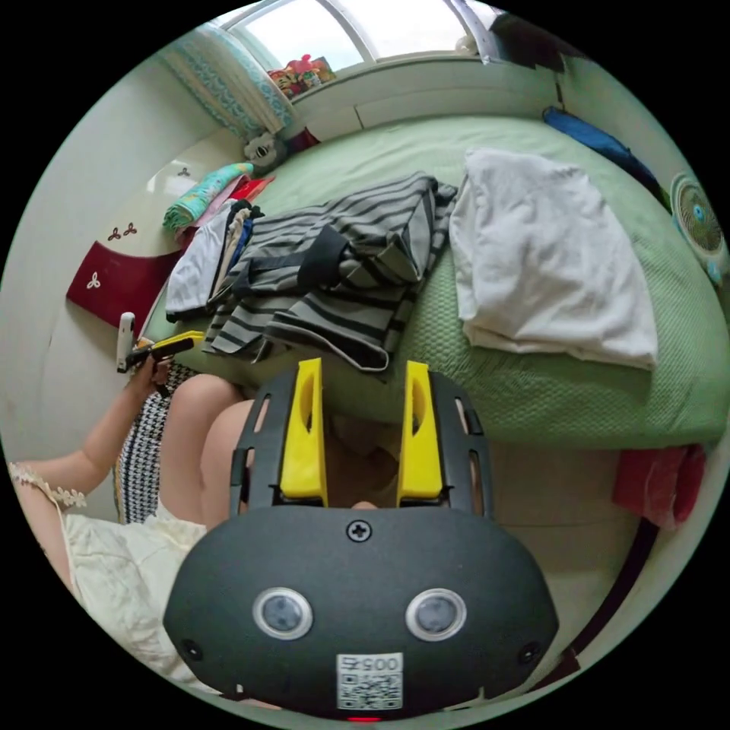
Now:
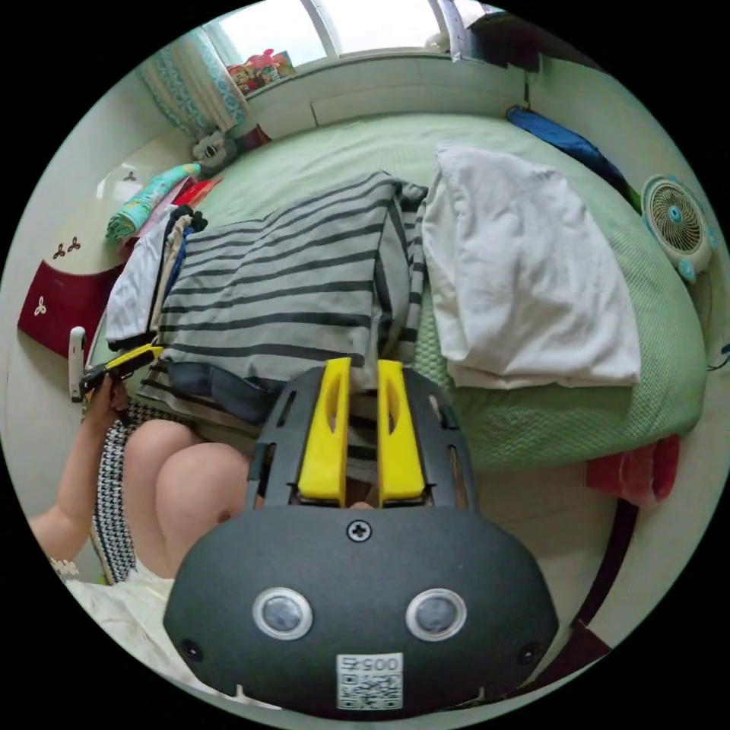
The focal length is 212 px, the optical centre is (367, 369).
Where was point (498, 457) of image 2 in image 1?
[512, 422]
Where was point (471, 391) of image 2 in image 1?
[485, 352]
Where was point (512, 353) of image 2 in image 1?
[522, 320]
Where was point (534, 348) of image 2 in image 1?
[544, 317]
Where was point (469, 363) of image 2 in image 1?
[480, 323]
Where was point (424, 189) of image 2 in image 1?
[456, 189]
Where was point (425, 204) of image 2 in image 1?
[455, 201]
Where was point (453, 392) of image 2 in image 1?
[469, 352]
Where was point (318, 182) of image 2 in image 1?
[366, 182]
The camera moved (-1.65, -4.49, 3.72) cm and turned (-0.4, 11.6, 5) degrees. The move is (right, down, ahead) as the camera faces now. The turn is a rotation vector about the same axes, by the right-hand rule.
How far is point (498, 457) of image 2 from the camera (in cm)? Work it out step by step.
Same point in image 1: (512, 422)
Lens distortion: too large to triangulate
Depth by eye ≈ 17.9 cm
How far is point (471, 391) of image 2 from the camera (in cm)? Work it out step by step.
Same point in image 1: (485, 352)
Lens distortion: too large to triangulate
Depth by eye ≈ 17.0 cm
